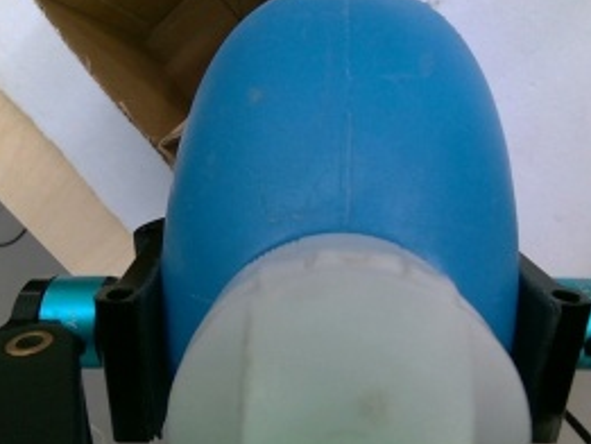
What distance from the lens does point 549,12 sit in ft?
1.231

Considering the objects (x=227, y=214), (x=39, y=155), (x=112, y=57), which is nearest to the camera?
(x=227, y=214)

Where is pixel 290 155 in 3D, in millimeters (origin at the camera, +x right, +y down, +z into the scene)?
(-1, -11, 82)

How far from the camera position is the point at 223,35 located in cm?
39.5

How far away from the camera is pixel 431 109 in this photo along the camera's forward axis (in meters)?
0.087

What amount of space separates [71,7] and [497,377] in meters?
0.304

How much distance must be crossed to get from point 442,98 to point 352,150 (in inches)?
0.83

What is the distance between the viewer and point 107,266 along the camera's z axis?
1.538 ft

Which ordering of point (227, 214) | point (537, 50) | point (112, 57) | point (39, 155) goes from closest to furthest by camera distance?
point (227, 214) < point (112, 57) < point (537, 50) < point (39, 155)

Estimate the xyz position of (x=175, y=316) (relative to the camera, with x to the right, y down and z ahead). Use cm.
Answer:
(-2.2, 1.7, 8.8)

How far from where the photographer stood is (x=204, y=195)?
3.33 inches

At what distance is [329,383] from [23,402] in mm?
38

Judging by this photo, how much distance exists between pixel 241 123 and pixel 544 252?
0.394m

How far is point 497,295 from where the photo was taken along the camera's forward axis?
8.7 centimetres

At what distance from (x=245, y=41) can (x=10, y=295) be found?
4.541 ft

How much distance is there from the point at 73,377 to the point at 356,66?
2.64 inches

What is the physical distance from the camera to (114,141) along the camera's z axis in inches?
16.90

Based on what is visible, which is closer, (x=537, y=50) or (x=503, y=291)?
(x=503, y=291)

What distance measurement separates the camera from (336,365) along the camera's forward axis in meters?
0.055

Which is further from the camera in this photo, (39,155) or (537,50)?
(39,155)

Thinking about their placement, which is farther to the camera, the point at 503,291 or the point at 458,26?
the point at 458,26

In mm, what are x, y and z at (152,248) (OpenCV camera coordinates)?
(-31, 6, 106)

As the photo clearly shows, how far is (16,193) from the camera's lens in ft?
1.515
